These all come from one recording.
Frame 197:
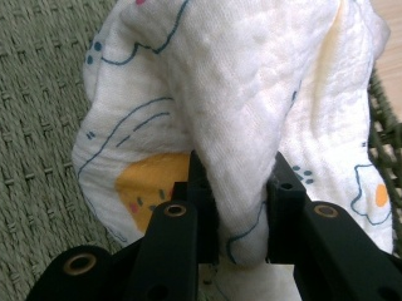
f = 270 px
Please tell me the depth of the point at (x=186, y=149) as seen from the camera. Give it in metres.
0.103
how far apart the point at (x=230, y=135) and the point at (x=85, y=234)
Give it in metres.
0.127
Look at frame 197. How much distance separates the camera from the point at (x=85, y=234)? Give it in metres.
0.164
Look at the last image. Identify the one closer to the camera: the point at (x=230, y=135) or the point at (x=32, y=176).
point at (x=230, y=135)
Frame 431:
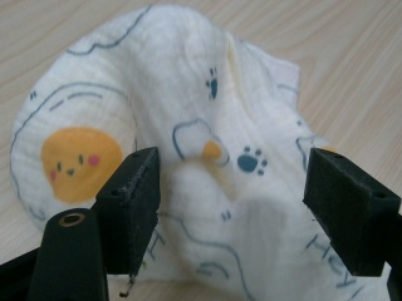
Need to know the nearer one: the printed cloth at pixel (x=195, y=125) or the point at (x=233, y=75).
printed cloth at pixel (x=195, y=125)
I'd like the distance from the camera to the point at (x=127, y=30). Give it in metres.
0.125
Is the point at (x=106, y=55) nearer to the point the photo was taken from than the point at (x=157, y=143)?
Nope.
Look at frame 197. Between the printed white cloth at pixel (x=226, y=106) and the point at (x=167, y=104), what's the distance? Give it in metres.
0.025
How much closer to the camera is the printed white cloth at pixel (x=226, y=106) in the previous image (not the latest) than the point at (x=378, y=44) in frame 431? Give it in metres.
0.117
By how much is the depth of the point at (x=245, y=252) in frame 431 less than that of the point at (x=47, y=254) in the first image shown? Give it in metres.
0.062
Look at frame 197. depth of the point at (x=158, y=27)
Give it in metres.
0.084
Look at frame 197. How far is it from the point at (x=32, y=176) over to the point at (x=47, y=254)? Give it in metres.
0.046
